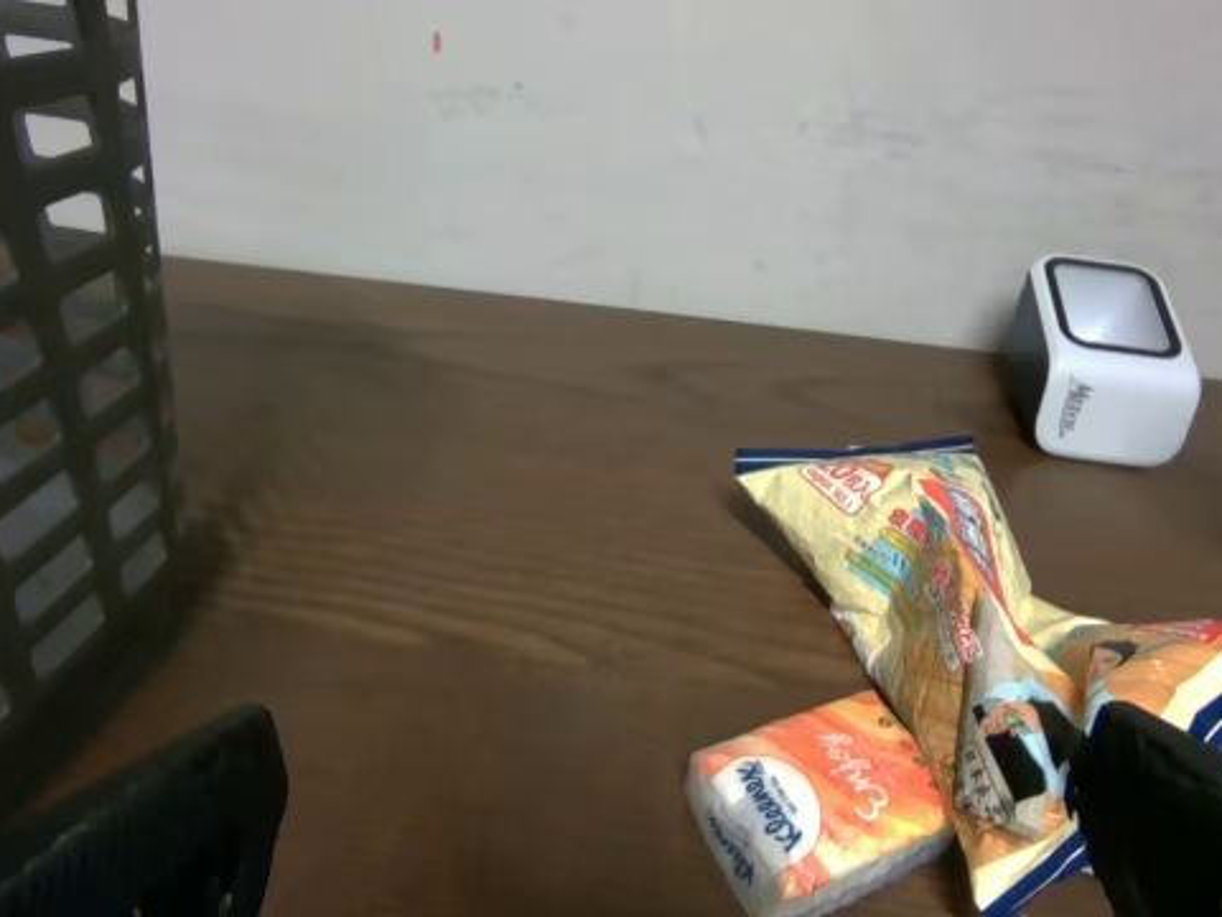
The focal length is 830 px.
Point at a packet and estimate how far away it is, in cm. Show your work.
Position in the image: (815, 803)
Edge pixels: (714, 851), (924, 766)
Size in pixels = sqrt((924 - 714)^2 + (851 - 766)^2) = 227 px
Actual size ≈ 7.0 cm
Depth = focal length * actual size / size in pixels = 830 * 7.0 / 227 = 25.6 cm
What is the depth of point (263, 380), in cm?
46.6
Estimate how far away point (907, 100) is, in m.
0.524
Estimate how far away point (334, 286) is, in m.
0.589
